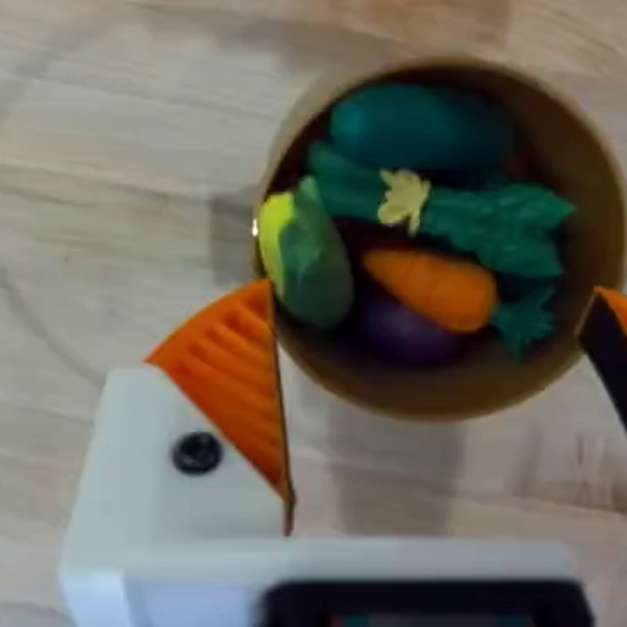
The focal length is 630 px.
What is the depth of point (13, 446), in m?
0.37
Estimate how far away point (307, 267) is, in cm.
22.9
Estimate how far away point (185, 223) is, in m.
0.34
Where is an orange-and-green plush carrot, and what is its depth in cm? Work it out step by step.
Location: (429, 283)
Edges: (364, 269), (550, 326)
Size in the image = √((550 - 364)² + (326 - 269)²) = 195 px
Physical size ≈ 7.8 cm
Distance from the camera = focal length · physical size / size in the image = 630 · 7.8 / 195 = 25.2 cm
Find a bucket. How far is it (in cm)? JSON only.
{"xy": [594, 194], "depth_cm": 24.0}
